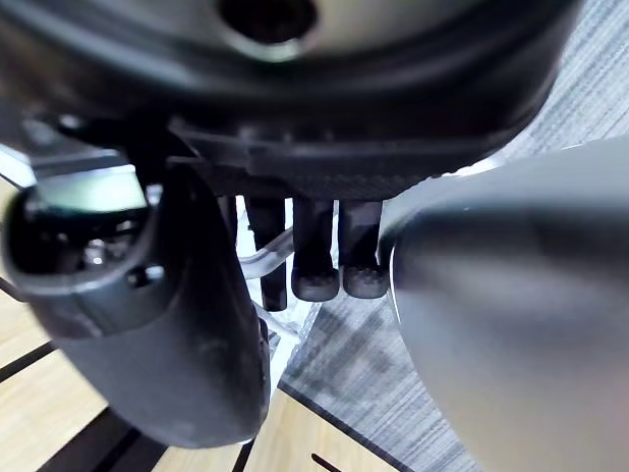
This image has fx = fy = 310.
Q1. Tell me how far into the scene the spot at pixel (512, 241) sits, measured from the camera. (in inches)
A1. 2.7 in

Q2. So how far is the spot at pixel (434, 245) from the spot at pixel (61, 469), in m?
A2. 0.471 m

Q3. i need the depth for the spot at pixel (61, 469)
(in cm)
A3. 32.9 cm

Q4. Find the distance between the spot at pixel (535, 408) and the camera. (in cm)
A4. 5.6 cm

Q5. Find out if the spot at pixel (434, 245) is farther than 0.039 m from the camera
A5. yes

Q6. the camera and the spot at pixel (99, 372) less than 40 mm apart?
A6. no

